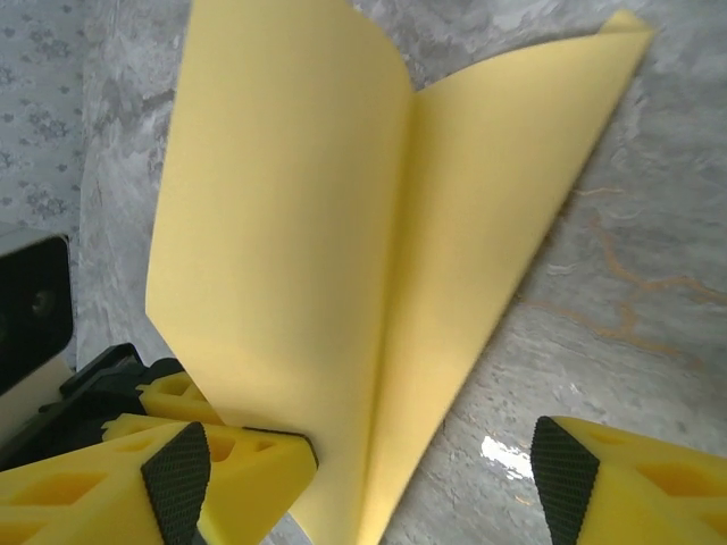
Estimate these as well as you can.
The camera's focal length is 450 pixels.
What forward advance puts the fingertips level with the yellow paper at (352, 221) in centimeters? About 5.2 cm along the axis.
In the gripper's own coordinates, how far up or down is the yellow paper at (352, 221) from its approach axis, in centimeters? Move the gripper 3.1 cm up.
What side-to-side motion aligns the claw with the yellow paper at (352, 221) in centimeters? That's 0.4 cm to the left.
